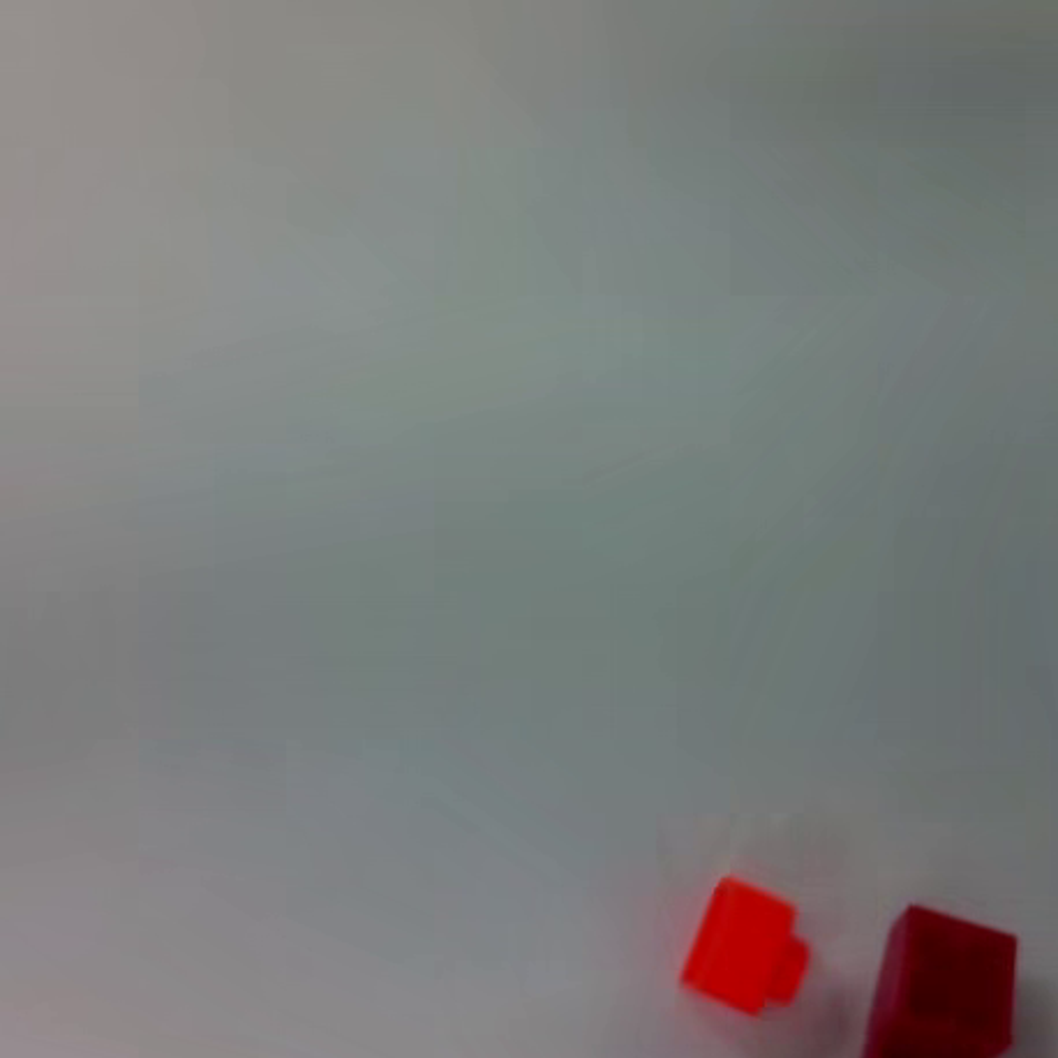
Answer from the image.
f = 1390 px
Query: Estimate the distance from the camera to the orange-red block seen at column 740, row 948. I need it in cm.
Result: 19.9
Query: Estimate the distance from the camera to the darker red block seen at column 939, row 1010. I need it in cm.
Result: 19.8
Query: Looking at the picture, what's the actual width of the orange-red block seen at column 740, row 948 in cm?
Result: 1.6
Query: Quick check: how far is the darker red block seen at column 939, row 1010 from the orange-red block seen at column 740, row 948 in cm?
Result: 2.9
